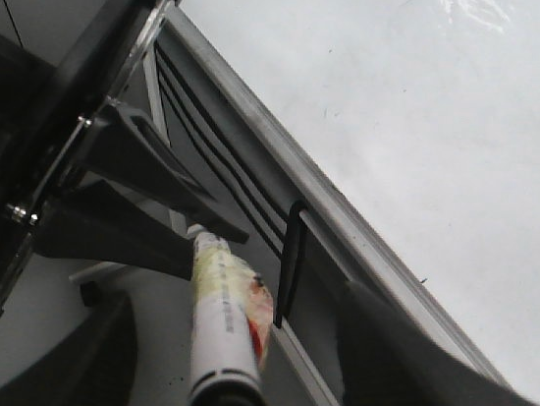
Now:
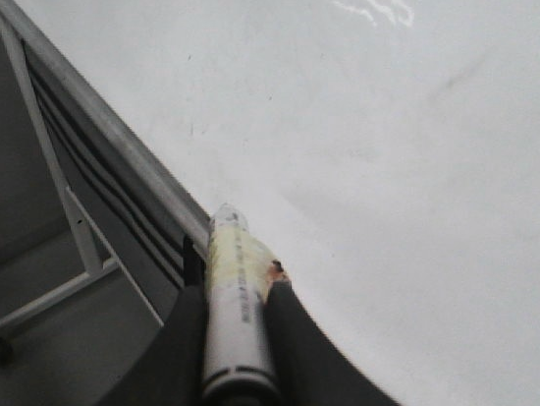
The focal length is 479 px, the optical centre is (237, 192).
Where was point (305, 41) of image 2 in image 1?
[443, 45]
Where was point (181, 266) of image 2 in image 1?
[283, 232]
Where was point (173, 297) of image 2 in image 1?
[268, 259]
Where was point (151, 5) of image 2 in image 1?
[298, 3]
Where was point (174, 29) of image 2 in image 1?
[318, 25]
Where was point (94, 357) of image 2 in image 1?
[173, 310]
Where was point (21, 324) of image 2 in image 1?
[111, 273]
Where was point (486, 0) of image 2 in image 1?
out of view
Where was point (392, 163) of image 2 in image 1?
[511, 153]
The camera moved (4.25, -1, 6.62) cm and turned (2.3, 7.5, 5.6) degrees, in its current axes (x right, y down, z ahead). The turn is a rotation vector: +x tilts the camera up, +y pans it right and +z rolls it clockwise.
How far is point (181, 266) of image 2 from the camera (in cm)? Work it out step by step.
In image 1: (283, 232)
Lens distortion: small
Corrected for the turn = (283, 232) rotated by (-2.3, -7.5, -5.6) degrees = (225, 250)
Disparity in x = 225 - 181 = 44 px
Pixels from centre = 225 - 237 = -12 px
Depth = (focal length · move right - pixels from centre · move ahead) / disparity = (479 · 4.25 - (-12) · 6.62) / 44 = (2035.75 - (-79.44)) / 44 = 2115.19 / 44 = 48.1 cm
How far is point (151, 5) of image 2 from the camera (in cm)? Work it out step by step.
In image 1: (298, 3)
Lens distortion: small
Corrected for the turn = (298, 3) rotated by (-2.3, -7.5, -5.6) degrees = (217, 24)
Disparity in x = 217 - 151 = 66 px
Pixels from centre = 217 - 237 = -20 px
Depth = (focal length · move right - pixels from centre · move ahead) / disparity = (479 · 4.25 - (-20) · 6.62) / 66 = (2035.75 - (-132.4)) / 66 = 2168.15 / 66 = 32.9 cm
